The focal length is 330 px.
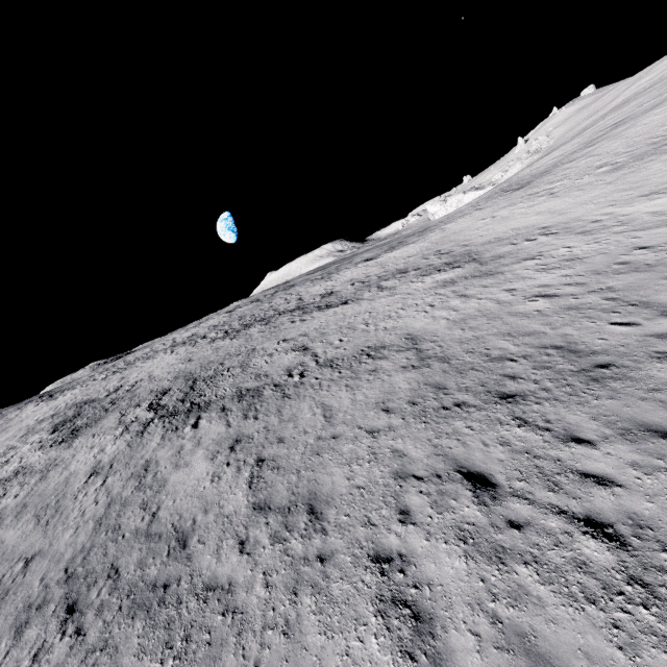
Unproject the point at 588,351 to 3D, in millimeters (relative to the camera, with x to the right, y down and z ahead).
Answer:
(7927, 567, 10375)

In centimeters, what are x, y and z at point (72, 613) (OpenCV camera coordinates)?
(-664, 712, 848)

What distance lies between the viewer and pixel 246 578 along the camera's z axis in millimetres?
7641

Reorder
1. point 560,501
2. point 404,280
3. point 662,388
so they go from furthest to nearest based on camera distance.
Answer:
point 404,280 → point 662,388 → point 560,501

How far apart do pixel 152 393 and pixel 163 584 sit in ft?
63.6

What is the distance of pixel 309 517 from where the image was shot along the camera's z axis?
8617mm

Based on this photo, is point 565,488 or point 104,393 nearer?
point 565,488

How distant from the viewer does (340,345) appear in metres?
18.8

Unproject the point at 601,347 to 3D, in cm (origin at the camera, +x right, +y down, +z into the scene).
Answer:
(830, 44, 1031)

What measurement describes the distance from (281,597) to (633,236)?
67.5 ft

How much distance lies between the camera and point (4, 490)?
1802cm

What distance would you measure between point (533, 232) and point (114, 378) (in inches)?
1939

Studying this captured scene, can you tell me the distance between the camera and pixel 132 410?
23.0 meters

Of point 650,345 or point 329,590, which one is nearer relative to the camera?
point 329,590

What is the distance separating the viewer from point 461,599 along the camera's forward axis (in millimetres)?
5832

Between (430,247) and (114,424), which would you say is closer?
(114,424)

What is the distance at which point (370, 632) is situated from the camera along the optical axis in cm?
586

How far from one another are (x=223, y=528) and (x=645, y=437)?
1059cm

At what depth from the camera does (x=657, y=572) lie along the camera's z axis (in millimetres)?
5246

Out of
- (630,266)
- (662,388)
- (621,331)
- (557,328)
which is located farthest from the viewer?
(630,266)

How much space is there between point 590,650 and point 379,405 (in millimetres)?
7743

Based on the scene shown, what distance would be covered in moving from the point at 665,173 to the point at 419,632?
93.0 feet

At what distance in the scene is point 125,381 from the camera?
36031 millimetres
